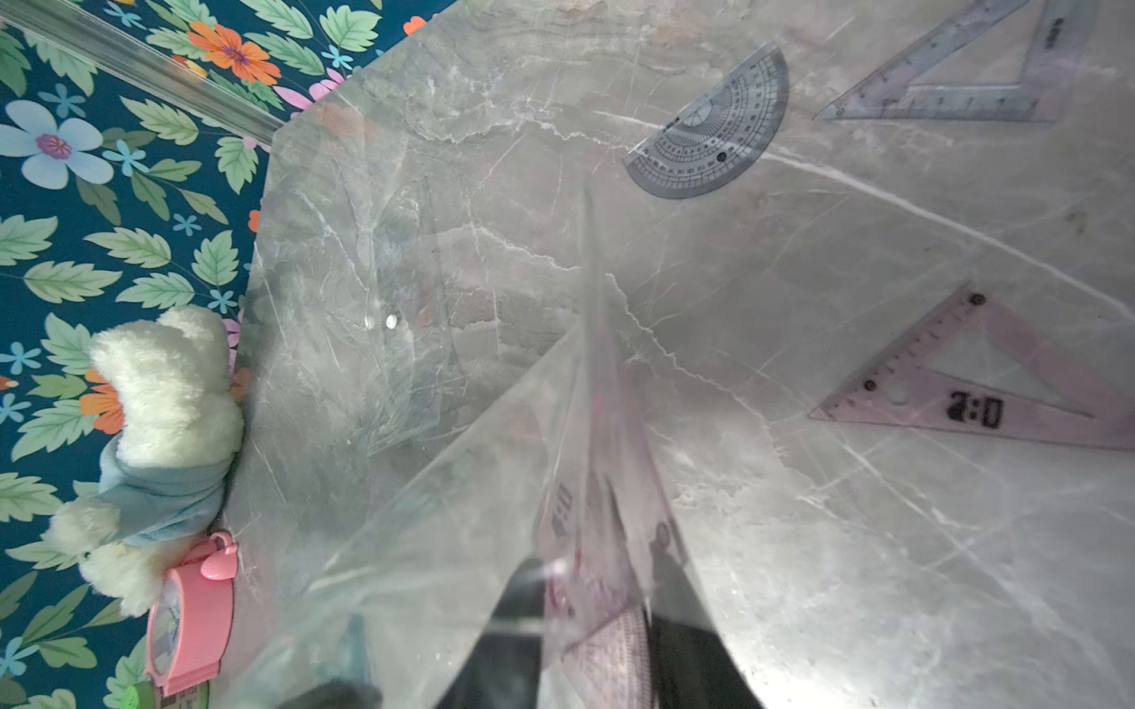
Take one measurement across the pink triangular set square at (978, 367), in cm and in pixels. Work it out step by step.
Actual size ≈ 5.2 cm
Edge pixels: (972, 433), (986, 294)
Size in the image = √((986 − 972)² + (433 − 294)²) = 140 px
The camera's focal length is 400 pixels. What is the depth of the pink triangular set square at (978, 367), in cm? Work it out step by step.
Depth = focal length × actual size / size in the image = 400 × 5.2 / 140 = 14.9 cm
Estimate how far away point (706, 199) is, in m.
0.22
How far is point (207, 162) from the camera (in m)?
0.57
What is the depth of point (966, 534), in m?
0.15
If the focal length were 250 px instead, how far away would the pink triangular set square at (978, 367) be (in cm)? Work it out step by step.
Depth = focal length × actual size / size in the image = 250 × 5.2 / 140 = 9.3 cm
